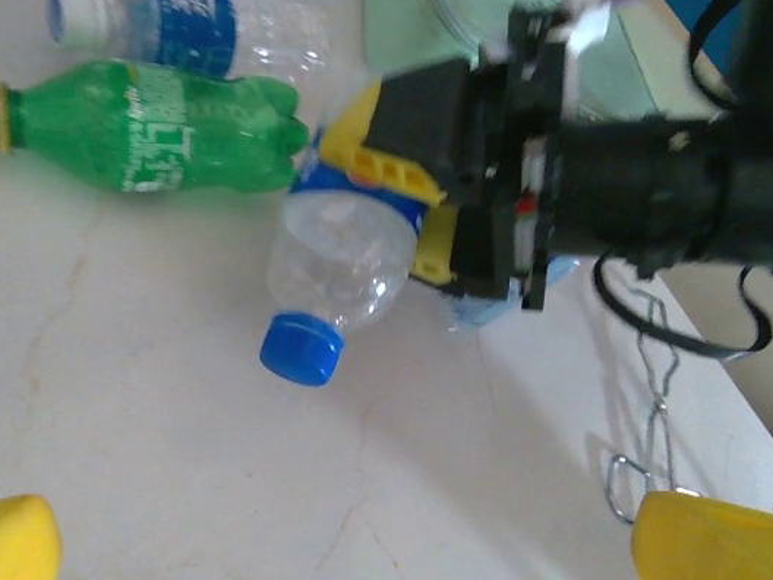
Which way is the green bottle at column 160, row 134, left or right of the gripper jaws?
left
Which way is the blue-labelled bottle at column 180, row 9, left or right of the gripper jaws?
left
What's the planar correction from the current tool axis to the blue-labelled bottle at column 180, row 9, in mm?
left by 83, then up by 84
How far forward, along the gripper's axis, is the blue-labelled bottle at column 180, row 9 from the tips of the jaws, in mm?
264
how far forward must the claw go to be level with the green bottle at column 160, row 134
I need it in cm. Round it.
20
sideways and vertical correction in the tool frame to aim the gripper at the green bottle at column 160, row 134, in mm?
left by 83, then up by 30
